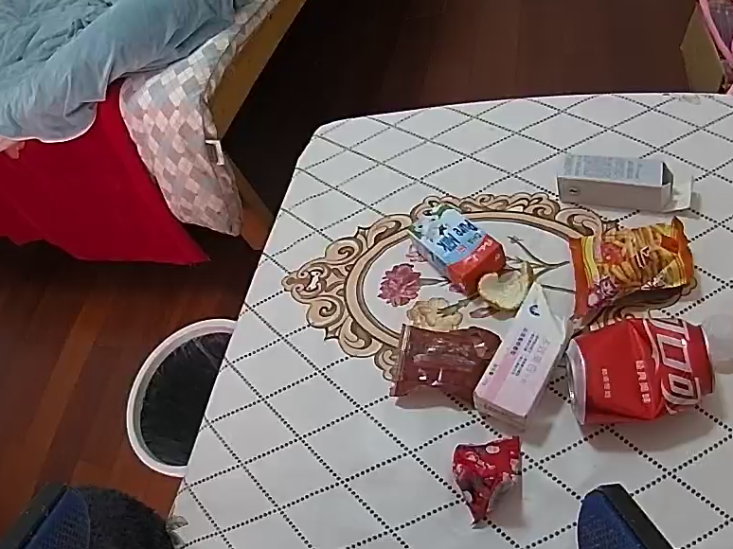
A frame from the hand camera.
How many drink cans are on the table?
There is one drink can on the table.

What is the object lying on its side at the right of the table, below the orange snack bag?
A crushed red drink can

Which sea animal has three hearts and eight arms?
An octopus

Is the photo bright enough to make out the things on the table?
Yes, the tabletop is well lit and the things on it are easy to make out.

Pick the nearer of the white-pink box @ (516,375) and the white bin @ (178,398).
The white-pink box, I think.

